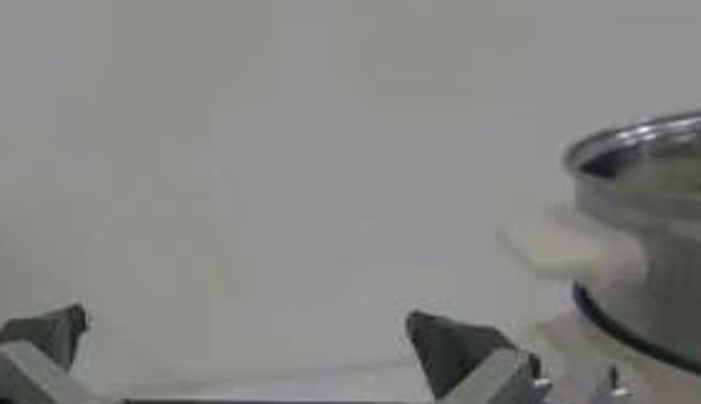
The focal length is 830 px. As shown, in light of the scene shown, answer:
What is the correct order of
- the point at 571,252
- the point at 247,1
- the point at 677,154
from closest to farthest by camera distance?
the point at 571,252, the point at 677,154, the point at 247,1

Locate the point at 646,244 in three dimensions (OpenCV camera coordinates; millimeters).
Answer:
(122, 17, 373)

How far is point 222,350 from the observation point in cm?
75.7

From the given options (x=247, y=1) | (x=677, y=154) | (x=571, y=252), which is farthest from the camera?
(x=247, y=1)

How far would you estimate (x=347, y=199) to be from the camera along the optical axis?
0.738 m

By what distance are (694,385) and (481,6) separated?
0.422m

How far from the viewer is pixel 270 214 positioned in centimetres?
73.7

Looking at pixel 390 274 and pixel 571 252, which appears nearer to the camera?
pixel 571 252

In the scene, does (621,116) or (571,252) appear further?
(621,116)

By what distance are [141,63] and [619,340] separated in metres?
0.467

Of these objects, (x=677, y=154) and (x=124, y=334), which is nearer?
(x=677, y=154)

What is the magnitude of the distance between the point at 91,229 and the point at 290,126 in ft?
0.667

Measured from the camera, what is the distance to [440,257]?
75.1 cm

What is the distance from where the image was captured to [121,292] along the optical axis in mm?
743

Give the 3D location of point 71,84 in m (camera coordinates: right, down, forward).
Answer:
(-0.250, -0.105, 0.708)

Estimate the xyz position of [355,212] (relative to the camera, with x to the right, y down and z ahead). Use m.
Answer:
(0.001, 0.008, 0.741)

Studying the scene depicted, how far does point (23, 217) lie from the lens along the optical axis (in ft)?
2.384

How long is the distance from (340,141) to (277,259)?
11.9 cm

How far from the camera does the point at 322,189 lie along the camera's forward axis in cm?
73.6

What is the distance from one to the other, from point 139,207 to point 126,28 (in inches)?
6.30

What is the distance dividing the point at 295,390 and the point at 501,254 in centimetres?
21.4

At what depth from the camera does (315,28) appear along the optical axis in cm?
71.1

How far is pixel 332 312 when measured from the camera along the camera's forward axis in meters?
0.756
